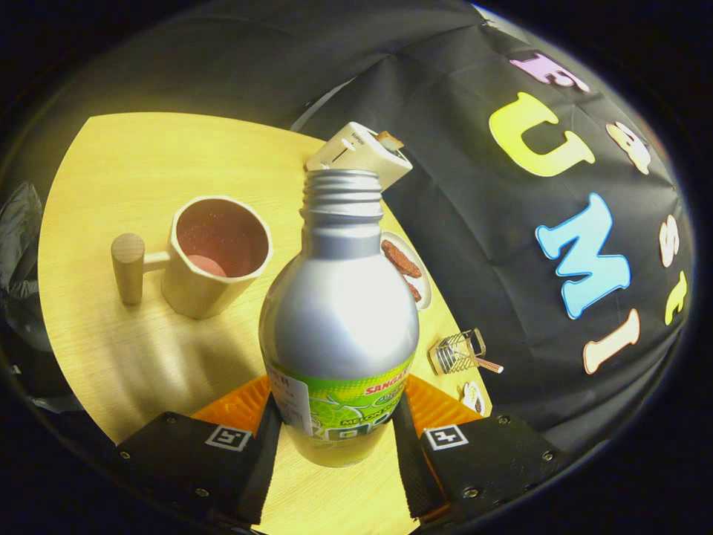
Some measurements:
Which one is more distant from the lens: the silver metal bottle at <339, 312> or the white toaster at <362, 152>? the white toaster
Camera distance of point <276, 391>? roughly 88 mm
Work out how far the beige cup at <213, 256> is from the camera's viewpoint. roughly 228 mm
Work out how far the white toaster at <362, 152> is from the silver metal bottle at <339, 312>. roughly 431 mm
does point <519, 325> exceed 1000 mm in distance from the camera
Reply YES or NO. NO
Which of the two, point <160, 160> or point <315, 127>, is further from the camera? point <315, 127>
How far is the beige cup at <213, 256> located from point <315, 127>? roughly 963 mm
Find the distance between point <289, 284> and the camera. roughly 81 mm
